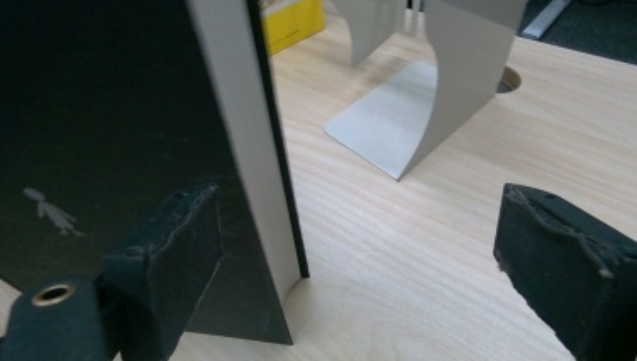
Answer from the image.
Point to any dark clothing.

I can't find the dark clothing in this picture.

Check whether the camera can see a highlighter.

No.

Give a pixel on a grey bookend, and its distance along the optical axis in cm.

(x=441, y=68), 21 cm

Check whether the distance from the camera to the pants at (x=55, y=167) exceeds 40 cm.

I can't see the pants here.

